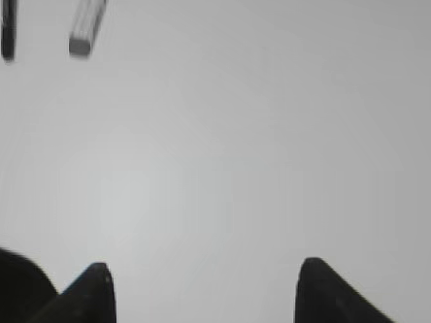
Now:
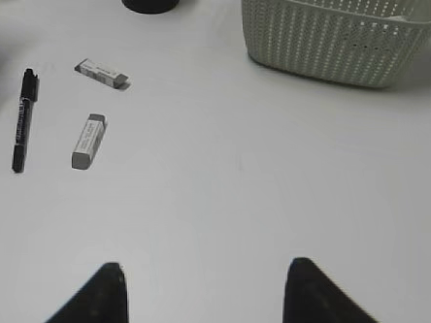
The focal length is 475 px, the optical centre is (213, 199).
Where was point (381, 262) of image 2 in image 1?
[418, 184]
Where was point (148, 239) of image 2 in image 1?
[157, 146]
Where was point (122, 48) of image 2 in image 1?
out of view
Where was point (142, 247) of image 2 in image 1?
[150, 156]
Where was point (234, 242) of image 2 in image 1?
[254, 155]
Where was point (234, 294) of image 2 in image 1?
[251, 214]
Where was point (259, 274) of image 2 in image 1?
[280, 192]
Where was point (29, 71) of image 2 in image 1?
out of view
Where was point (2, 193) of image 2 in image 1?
out of view
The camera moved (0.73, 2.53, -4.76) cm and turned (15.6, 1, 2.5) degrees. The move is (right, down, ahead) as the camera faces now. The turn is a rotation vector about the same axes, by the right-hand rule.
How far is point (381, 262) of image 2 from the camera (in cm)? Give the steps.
In image 1: (418, 184)
Lens distortion: small
Without the rotation = (418, 184) rotated by (-15.6, -1, -2.5) degrees = (415, 306)
Shift in y = 306 - 262 = 44 px
Pixels from centre = 306 - 199 = 107 px
Depth = (focal length * move down - pixels from centre * move ahead) / shift = (475 * 2.53 - 107 * (-4.76)) / 44 = (1201.75 - (-509.32)) / 44 = 1711.07 / 44 = 38.9 cm
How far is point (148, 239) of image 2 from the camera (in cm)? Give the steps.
In image 1: (157, 146)
Lens distortion: small
Without the rotation = (157, 146) rotated by (-15.6, -1, -2.5) degrees = (149, 279)
Shift in y = 279 - 239 = 40 px
Pixels from centre = 279 - 199 = 80 px
Depth = (focal length * move down - pixels from centre * move ahead) / shift = (475 * 2.53 - 80 * (-4.76)) / 40 = (1201.75 - (-380.8)) / 40 = 1582.55 / 40 = 39.6 cm
